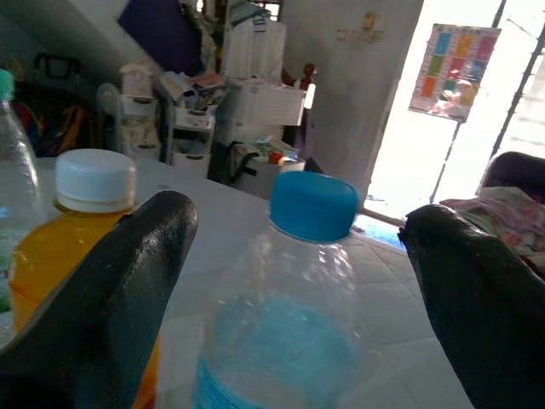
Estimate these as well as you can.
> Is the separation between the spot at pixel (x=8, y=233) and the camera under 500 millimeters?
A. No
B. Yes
B. Yes
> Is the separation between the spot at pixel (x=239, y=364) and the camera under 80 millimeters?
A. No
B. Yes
A. No
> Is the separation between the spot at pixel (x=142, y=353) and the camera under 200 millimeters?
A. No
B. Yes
B. Yes
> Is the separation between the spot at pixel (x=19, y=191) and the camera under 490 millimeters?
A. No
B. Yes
B. Yes
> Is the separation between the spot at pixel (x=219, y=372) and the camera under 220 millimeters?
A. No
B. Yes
B. Yes
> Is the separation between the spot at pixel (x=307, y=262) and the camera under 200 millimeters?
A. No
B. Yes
B. Yes
